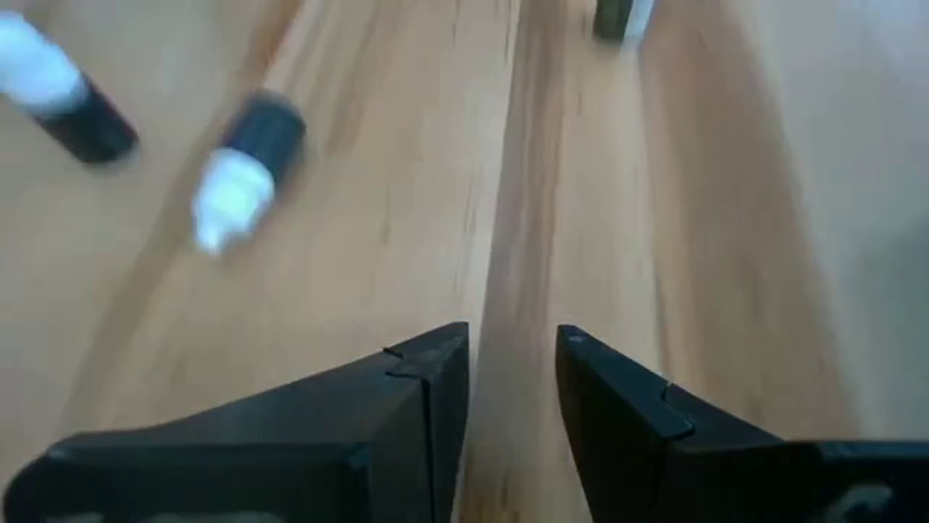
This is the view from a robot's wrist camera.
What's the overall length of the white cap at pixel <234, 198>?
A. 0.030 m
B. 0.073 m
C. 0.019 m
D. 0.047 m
A
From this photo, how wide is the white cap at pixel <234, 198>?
0.018 m
